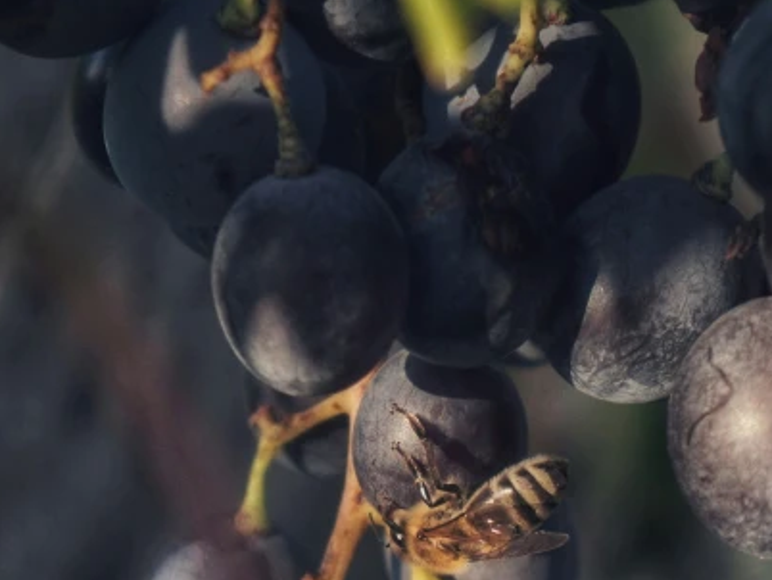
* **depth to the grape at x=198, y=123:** 0.147 m
